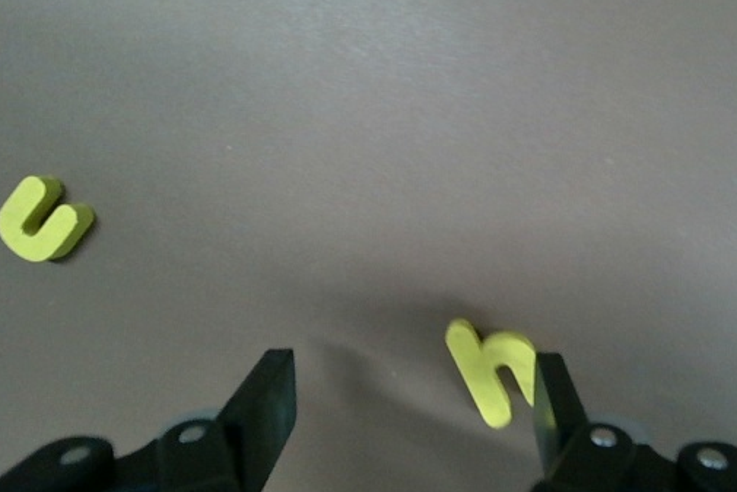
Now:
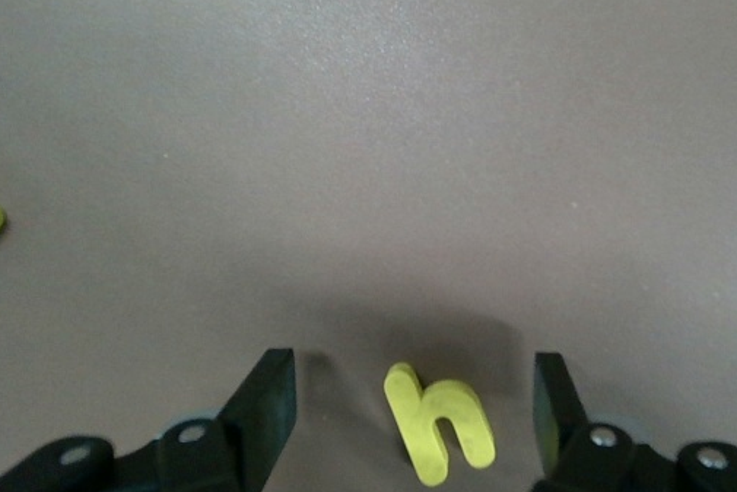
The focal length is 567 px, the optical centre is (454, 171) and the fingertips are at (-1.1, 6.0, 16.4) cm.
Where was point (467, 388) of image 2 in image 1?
[523, 338]
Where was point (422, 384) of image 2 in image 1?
[480, 337]
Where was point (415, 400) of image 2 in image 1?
[475, 351]
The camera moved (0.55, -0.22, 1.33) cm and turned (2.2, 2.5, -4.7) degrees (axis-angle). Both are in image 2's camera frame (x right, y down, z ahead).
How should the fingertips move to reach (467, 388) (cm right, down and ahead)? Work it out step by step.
Match in image 1: (523, 338)
Lens distortion: small
Corrected for the turn = (523, 338) rotated by (-2.2, -2.5, 4.7) degrees = (484, 365)
Parallax in y = 365 - 388 = -23 px
Pixels from centre = 365 - 171 = 194 px
Depth = (focal length * move down - pixels from centre * move ahead) / parallax = (567 * (-0.22) - 194 * 1.33) / (-23) = (-124.74 - 258.02) / (-23) = -382.76 / (-23) = 16.6 cm
Right of the camera = (x - centre x) * depth / focal length = (467 - 454) * 16.6 / 567 = 0.4 cm
Down from the camera = (y - centre y) * depth / focal length = (388 - 171) * 16.6 / 567 = 6.4 cm
From the fingertips = (right, down, depth) - fingertips = (0.4, 6.4, 16.6) - (-1.1, 6.0, 16.4) = (1.5, 0.4, 0.2) cm
Between the fingers? yes
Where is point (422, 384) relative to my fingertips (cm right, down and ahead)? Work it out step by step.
Match in image 1: (480, 337)
Lens distortion: small
Corrected for the turn = (480, 337) rotated by (-2.2, -2.5, 4.7) degrees = (441, 361)
Parallax in y = 361 - 384 = -23 px
Pixels from centre = 361 - 171 = 190 px
Depth = (focal length * move down - pixels from centre * move ahead) / parallax = (567 * (-0.22) - 190 * 1.33) / (-23) = (-124.74 - 252.7) / (-23) = -377.44 / (-23) = 16.4 cm
Right of the camera = (x - centre x) * depth / focal length = (422 - 454) * 16.4 / 567 = -0.9 cm
Down from the camera = (y - centre y) * depth / focal length = (384 - 171) * 16.4 / 567 = 6.2 cm
From the fingertips = (right, down, depth) - fingertips = (-0.9, 6.2, 16.4) - (-1.1, 6.0, 16.4) = (0.2, 0.2, 0.0) cm
Between the fingers? yes
